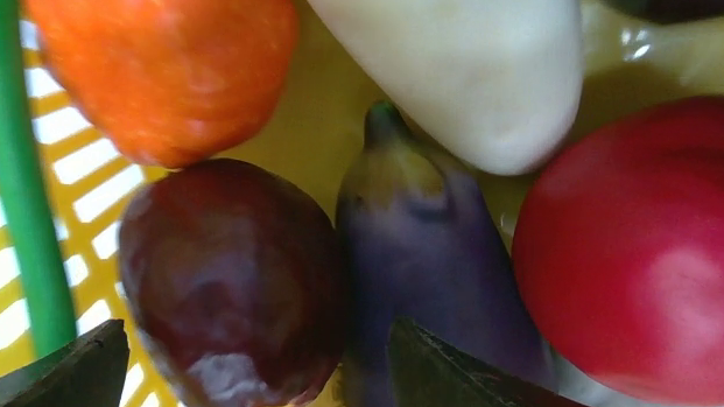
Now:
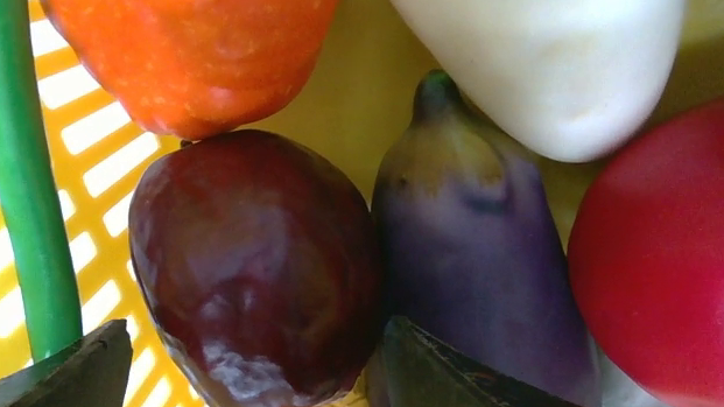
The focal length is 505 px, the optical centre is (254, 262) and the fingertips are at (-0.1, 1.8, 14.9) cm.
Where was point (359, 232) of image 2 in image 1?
[322, 243]
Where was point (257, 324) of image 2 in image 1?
[230, 325]
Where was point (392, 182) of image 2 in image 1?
[350, 200]
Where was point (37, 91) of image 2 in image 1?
[32, 128]
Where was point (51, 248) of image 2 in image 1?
[47, 265]
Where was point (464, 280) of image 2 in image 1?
[419, 282]
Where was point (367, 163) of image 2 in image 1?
[330, 186]
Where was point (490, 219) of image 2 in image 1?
[436, 226]
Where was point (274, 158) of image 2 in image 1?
[245, 181]
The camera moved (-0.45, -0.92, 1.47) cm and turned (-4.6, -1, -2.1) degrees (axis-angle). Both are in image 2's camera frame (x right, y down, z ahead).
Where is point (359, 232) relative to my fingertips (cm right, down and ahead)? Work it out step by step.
Match in image 1: (322, 243)
Lens distortion: small
Without the rotation = (322, 243) rotated by (4.6, 1, 2.1) degrees = (333, 205)
Shift in y = 205 - 232 = -27 px
Pixels from centre = 205 - 262 = -57 px
Depth = (focal length * move down - pixels from centre * move ahead) / shift = (505 * (-0.92) - (-57) * 1.47) / (-27) = (-464.6 - (-83.79)) / (-27) = -380.81 / (-27) = 14.1 cm
Right of the camera = (x - centre x) * depth / focal length = (359 - 254) * 14.1 / 505 = 2.9 cm
Down from the camera = (y - centre y) * depth / focal length = (232 - 262) * 14.1 / 505 = -0.8 cm
Offset = (right, down, depth) - fingertips = (2.9, -0.8, 14.1) - (-0.1, 1.8, 14.9) = (3.0, -2.6, -0.8) cm
Is that point where the fingertips would close? no
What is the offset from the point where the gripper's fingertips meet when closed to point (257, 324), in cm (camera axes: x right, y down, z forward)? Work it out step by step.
Match in image 1: (230, 325)
Lens distortion: small
Without the rotation = (230, 325) rotated by (4.6, 1, 2.1) degrees = (237, 283)
Shift in y = 283 - 324 = -41 px
Pixels from centre = 283 - 262 = 21 px
Depth = (focal length * move down - pixels from centre * move ahead) / shift = (505 * (-0.92) - 21 * 1.47) / (-41) = (-464.6 - 30.87) / (-41) = -495.47 / (-41) = 12.1 cm
Right of the camera = (x - centre x) * depth / focal length = (257 - 254) * 12.1 / 505 = 0.1 cm
Down from the camera = (y - centre y) * depth / focal length = (324 - 262) * 12.1 / 505 = 1.5 cm
Offset = (right, down, depth) - fingertips = (0.1, 1.5, 12.1) - (-0.1, 1.8, 14.9) = (0.2, -0.3, -2.8) cm
Is that point where the fingertips would close? no
